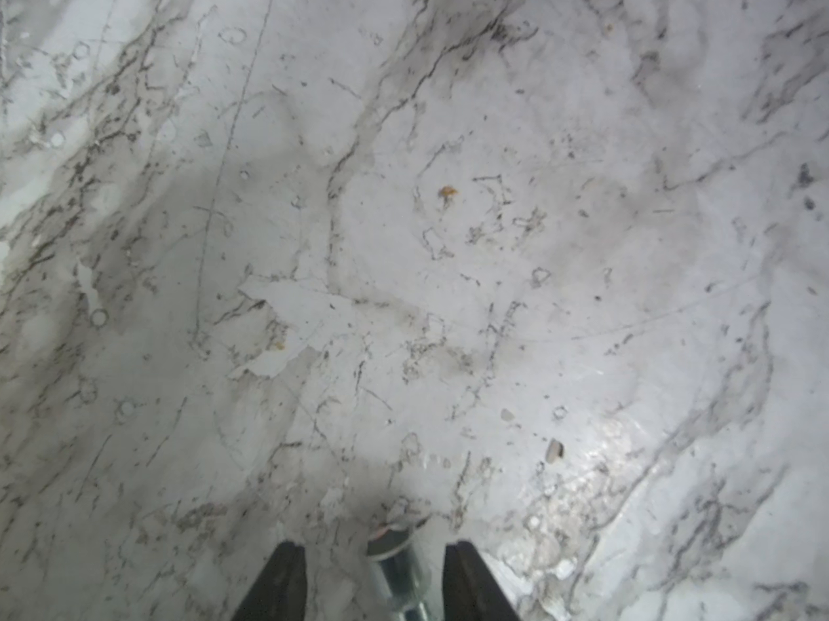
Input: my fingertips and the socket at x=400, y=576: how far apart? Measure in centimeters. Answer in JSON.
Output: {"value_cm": 1.6}
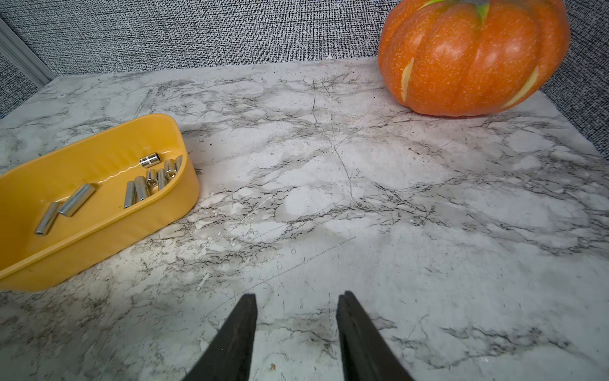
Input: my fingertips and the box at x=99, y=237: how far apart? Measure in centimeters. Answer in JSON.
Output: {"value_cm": 25.2}
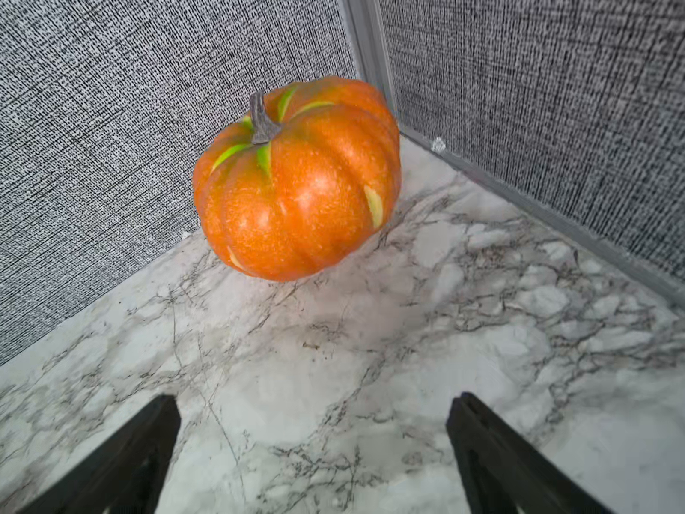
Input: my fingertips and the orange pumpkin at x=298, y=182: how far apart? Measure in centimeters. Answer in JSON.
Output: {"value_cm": 15.7}
